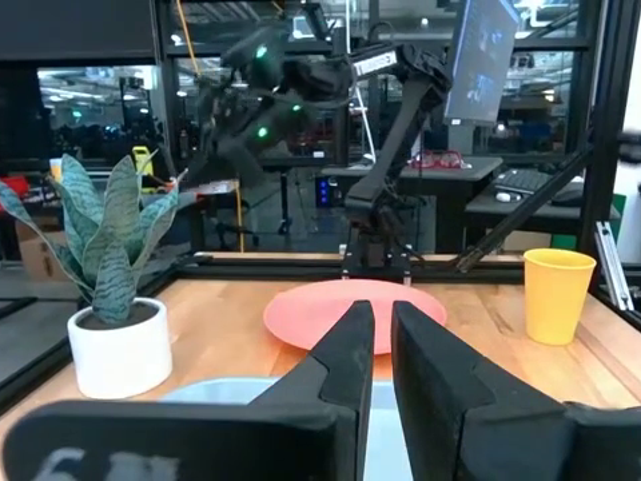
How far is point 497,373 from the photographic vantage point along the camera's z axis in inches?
2.61

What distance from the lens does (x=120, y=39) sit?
3.15 m

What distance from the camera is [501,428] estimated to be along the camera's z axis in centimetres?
4.5

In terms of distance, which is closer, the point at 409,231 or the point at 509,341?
the point at 509,341

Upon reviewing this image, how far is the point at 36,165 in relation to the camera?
3528mm

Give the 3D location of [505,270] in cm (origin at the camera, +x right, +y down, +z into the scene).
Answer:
(33.4, 5.4, 76.2)

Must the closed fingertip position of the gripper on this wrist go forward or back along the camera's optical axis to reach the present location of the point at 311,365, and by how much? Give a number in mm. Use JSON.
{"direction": "back", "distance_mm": 38}

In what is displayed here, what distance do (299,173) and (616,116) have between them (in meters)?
3.09

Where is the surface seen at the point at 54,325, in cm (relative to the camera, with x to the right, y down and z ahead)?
(-152.2, 48.6, 252.7)

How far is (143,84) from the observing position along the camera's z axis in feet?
11.87

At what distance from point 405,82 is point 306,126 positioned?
24.6cm

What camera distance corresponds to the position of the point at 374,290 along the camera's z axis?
2.292 ft

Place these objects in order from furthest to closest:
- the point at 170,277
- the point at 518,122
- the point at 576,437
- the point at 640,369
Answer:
the point at 518,122, the point at 170,277, the point at 640,369, the point at 576,437

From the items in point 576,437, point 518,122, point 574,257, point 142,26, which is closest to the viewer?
point 576,437

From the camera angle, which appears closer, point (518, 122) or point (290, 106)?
point (290, 106)

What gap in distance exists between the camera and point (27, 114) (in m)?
3.56

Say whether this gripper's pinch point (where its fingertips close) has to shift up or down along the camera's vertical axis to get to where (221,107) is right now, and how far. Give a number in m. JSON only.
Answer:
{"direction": "up", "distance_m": 0.192}

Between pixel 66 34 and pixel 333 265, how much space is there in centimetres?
333.1

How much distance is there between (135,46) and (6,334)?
6.836ft

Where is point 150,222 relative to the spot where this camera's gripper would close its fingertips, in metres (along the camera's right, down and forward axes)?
(-0.193, -0.039, 0.351)

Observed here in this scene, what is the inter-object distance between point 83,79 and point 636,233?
14.593ft

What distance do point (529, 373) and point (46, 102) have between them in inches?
164.70

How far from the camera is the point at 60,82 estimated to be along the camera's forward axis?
3.58 metres

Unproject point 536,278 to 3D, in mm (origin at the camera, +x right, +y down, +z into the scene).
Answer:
(268, 47, 522)

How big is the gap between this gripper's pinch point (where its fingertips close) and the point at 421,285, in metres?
0.67

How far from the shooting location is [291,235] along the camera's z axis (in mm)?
3767
